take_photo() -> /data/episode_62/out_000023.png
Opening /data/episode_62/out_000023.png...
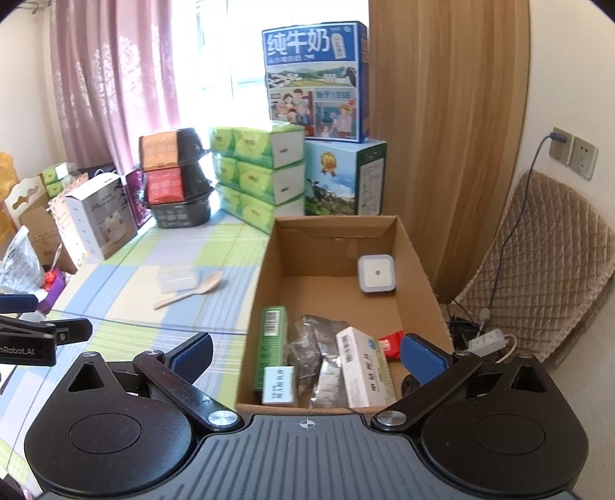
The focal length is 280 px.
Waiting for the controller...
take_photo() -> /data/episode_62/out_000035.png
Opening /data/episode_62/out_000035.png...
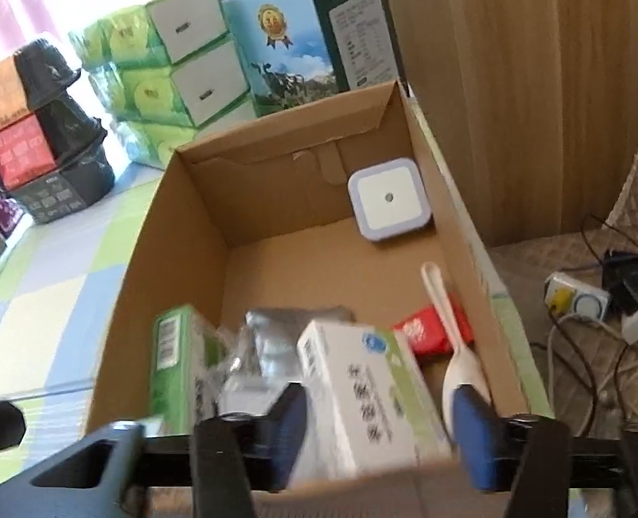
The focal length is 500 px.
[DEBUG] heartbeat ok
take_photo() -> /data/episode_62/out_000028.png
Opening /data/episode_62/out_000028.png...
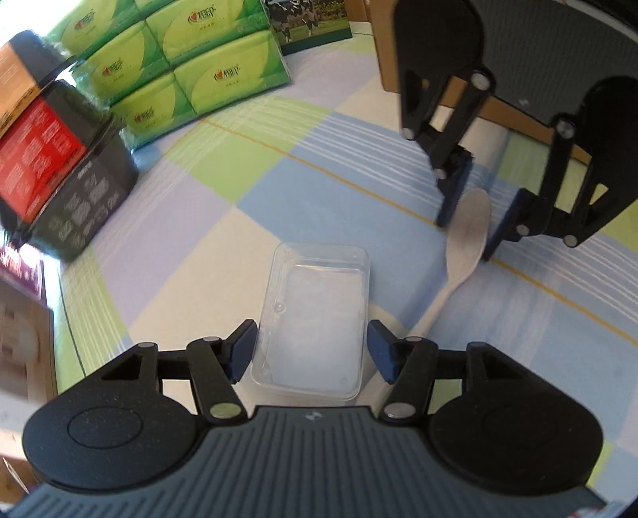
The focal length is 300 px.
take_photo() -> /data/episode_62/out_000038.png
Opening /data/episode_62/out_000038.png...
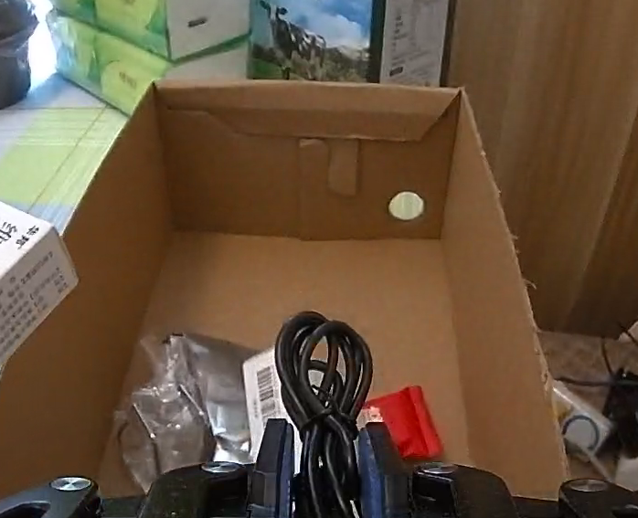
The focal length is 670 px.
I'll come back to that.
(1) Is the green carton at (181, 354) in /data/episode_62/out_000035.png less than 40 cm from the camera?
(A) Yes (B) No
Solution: A
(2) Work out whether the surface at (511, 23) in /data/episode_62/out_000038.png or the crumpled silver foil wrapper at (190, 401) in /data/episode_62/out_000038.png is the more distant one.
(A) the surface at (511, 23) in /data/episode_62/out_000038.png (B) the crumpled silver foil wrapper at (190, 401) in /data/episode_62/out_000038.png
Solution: A
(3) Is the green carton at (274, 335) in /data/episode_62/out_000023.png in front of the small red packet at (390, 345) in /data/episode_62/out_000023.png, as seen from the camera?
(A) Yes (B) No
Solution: A
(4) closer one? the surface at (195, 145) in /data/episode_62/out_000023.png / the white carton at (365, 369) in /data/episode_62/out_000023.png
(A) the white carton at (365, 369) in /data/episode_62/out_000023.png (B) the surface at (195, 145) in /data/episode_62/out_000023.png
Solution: A
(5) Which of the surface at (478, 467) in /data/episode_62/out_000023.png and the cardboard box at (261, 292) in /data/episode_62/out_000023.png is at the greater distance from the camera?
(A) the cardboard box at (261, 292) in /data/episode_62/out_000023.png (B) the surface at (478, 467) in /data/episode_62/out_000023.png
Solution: A
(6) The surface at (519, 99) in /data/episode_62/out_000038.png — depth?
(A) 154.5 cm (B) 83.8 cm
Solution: B
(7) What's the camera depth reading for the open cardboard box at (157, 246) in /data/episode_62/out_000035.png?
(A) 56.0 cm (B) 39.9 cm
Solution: B
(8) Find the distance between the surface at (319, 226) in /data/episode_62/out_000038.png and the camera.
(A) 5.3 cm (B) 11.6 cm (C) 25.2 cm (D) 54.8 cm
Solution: D
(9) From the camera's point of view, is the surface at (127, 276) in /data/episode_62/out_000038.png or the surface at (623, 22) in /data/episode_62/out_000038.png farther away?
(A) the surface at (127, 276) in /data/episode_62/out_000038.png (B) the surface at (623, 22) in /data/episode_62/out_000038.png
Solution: B
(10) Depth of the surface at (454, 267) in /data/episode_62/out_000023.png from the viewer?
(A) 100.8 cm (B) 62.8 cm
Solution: A
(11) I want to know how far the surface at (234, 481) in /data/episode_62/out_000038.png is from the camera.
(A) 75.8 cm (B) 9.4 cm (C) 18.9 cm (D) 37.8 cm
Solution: B
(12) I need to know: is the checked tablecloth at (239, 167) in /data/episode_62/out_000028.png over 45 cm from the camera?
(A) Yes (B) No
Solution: B
